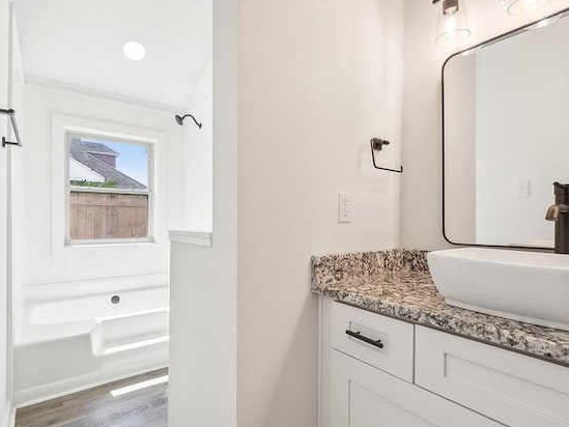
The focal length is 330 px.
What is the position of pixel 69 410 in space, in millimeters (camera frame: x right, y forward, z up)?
(-1325, 1988, -1219)

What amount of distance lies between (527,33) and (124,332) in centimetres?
290

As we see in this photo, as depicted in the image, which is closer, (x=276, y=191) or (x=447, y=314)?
(x=447, y=314)

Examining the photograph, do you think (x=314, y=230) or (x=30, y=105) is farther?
(x=30, y=105)

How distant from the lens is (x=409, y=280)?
1275 mm

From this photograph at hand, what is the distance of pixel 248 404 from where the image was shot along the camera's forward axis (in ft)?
3.32

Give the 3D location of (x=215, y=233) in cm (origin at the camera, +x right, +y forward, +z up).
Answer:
(-24, 110, -7)

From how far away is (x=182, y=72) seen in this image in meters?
3.04

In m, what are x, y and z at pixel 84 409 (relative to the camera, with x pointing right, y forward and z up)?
(-1.24, 2.00, -1.22)

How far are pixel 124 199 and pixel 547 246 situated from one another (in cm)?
331

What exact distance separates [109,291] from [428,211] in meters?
2.83

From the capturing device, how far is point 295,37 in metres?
1.11

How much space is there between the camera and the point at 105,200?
3.17 metres

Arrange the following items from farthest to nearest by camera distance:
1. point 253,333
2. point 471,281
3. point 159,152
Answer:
1. point 159,152
2. point 253,333
3. point 471,281

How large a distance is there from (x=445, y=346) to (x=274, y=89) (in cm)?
88

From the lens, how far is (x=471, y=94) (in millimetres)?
1322

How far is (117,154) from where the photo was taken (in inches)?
128

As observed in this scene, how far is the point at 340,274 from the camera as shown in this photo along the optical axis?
121cm

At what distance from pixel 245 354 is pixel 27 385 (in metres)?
1.97

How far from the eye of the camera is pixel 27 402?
2049mm

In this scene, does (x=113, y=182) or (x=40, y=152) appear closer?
(x=40, y=152)

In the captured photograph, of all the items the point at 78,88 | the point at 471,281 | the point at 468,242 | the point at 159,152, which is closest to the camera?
the point at 471,281

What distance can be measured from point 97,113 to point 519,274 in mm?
3322
